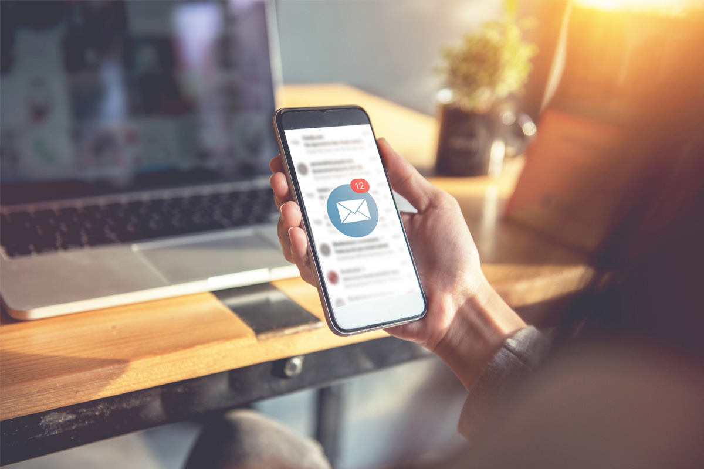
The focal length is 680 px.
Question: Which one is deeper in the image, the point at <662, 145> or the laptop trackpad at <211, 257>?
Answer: laptop trackpad at <211, 257>

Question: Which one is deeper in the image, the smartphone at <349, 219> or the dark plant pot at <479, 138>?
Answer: dark plant pot

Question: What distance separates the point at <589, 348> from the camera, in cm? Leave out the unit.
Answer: 28

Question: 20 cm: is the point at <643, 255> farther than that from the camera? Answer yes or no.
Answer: Yes.

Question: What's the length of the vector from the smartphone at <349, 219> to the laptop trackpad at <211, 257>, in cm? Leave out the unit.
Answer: 13

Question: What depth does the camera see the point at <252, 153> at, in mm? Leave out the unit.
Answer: 653

